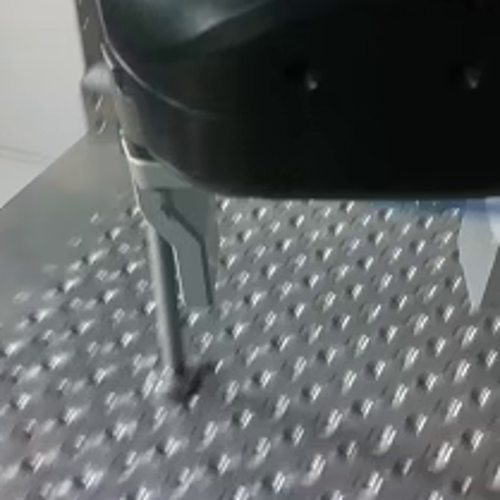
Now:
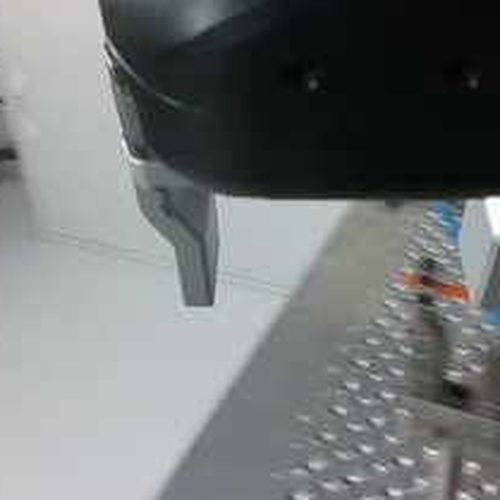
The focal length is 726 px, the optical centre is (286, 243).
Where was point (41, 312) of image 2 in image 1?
out of view
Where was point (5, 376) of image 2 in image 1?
out of view
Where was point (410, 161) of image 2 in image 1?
on the gripper
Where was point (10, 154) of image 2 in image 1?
out of view
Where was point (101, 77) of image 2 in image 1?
out of view
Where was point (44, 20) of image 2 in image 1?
out of view
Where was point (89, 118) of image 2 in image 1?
out of view
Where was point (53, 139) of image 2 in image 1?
out of view
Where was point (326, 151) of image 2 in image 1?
on the gripper
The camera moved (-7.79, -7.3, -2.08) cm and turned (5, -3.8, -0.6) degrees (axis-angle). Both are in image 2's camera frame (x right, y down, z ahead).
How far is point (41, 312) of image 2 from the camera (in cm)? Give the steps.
Same point in image 1: out of view, so can't triangulate
Depth by eye ~ 159.2 cm
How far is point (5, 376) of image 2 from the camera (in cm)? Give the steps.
Same point in image 1: out of view, so can't triangulate
Depth by eye ~ 142.8 cm
